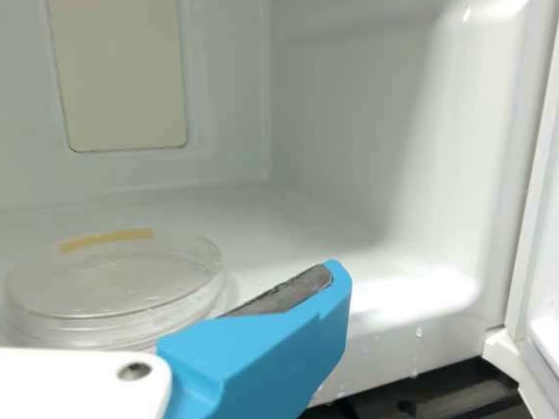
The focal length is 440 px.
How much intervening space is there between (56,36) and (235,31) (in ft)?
0.446

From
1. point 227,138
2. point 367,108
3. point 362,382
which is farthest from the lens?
point 227,138

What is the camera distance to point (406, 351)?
0.186 meters

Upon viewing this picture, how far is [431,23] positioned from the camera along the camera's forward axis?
219mm

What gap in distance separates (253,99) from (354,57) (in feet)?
0.432

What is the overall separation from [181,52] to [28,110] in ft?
0.410

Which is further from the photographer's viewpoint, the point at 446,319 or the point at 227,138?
the point at 227,138

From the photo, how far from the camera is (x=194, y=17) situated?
357 mm

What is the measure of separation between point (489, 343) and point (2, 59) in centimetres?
35.8

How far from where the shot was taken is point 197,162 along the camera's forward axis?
0.389m

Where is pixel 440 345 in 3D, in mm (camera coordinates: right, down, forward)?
(69, 58, 192)

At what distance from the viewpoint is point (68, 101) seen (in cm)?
34.3

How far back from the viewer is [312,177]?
13.88 inches

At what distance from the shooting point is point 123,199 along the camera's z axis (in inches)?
14.47

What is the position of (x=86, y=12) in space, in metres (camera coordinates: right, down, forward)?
(-0.143, -0.146, 0.331)

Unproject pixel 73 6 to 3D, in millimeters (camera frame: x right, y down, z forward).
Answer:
(-151, -149, 327)

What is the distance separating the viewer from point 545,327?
185mm

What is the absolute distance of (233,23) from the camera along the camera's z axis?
369mm

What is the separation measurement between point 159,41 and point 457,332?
29.9 centimetres

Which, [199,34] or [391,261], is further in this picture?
[199,34]

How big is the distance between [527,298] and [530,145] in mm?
65

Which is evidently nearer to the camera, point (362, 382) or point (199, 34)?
point (362, 382)

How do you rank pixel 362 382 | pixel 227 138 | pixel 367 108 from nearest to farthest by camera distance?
pixel 362 382 < pixel 367 108 < pixel 227 138
